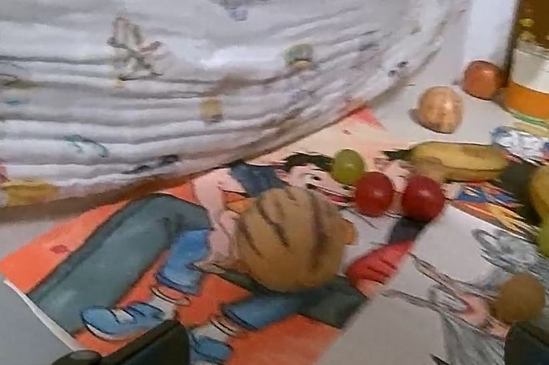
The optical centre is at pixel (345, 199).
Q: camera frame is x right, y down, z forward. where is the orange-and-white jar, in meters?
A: (0.276, -0.179, 0.659)
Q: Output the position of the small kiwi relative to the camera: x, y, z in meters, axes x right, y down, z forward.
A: (0.088, 0.047, 0.237)
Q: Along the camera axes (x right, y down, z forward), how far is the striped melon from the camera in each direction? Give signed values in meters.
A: (-0.024, 0.015, 0.214)
